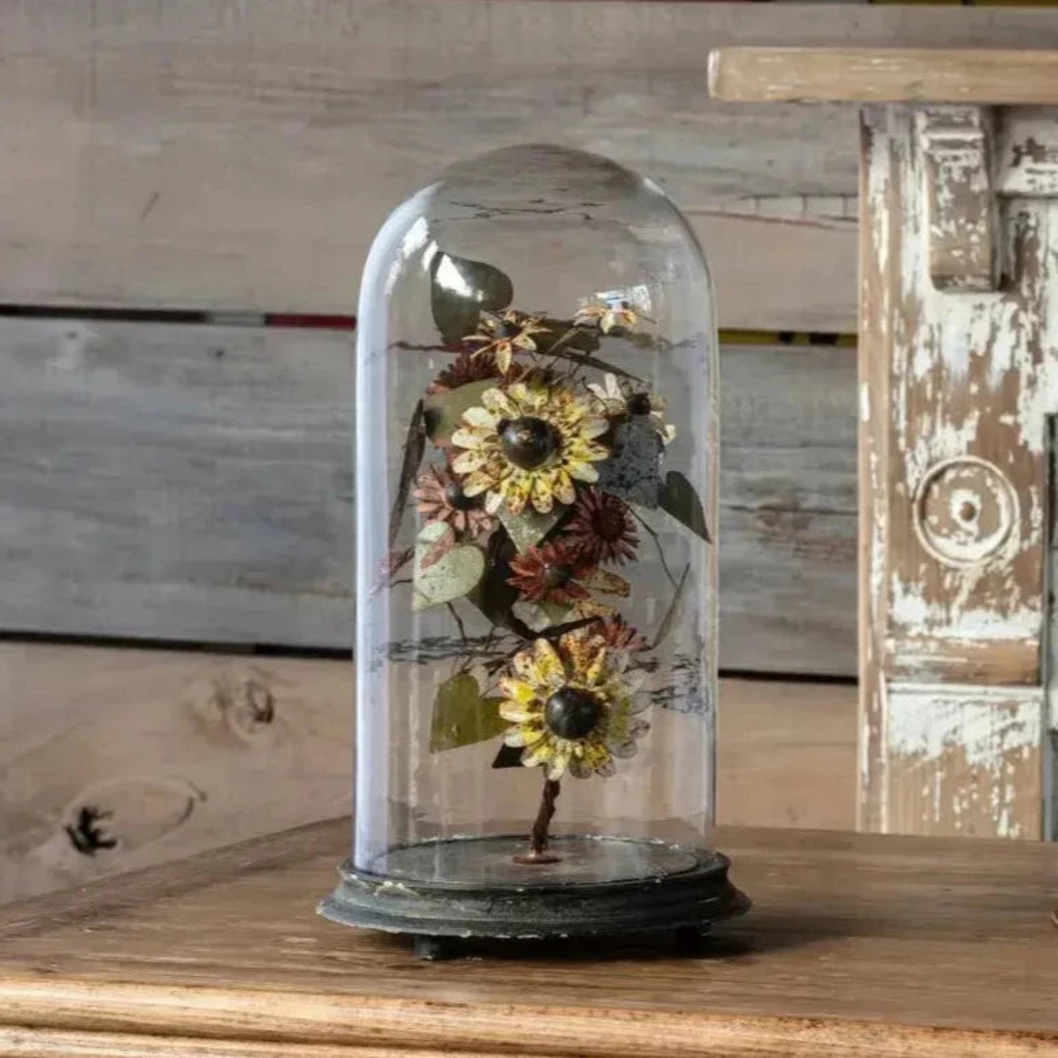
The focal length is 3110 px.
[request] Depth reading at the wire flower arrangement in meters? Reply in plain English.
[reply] 1.69 m, roughly.
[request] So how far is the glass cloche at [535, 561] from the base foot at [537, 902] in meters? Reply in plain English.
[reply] About 0.18 m, straight-line.
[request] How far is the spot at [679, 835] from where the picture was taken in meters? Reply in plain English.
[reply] 1.79 m or so.
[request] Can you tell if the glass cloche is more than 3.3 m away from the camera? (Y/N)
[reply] N
